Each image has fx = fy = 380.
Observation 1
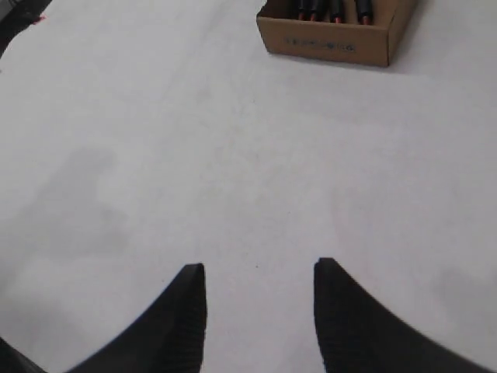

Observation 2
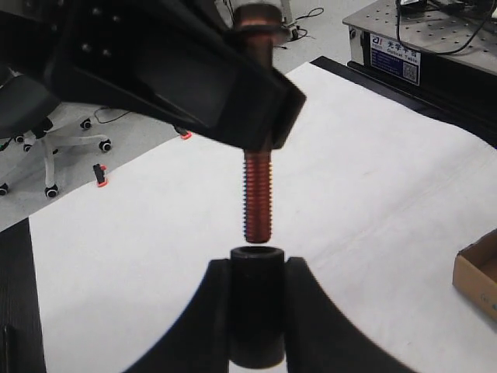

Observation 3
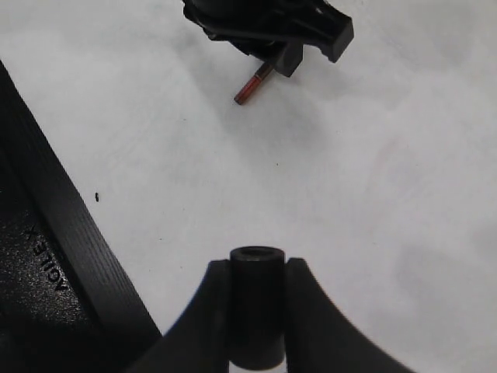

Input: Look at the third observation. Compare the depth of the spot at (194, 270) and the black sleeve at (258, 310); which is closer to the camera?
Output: Weighing the spot at (194, 270) against the black sleeve at (258, 310) for camera distance, the nearer is the black sleeve at (258, 310).
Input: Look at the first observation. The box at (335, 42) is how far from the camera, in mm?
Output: The box at (335, 42) is at a depth of 382 mm.
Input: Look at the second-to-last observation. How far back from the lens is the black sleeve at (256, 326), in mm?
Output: From the lens, the black sleeve at (256, 326) is about 104 mm away.
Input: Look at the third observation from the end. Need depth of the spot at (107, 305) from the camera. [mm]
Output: The camera is separated from the spot at (107, 305) by 356 mm.
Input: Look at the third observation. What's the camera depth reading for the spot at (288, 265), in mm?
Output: The depth of the spot at (288, 265) is 109 mm.
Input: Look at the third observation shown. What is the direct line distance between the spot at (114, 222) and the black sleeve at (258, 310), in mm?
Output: The estimated distance from the black sleeve at (258, 310) to the spot at (114, 222) is 261 mm.
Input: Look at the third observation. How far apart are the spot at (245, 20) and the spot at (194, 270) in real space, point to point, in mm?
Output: The actual distance between the spot at (245, 20) and the spot at (194, 270) is close to 202 mm.
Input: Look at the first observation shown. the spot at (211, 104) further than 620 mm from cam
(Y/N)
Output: N.
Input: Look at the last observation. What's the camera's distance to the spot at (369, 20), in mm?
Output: The spot at (369, 20) appears at a camera distance of 322 mm.
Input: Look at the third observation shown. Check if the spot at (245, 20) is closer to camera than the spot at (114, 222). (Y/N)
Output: Y.
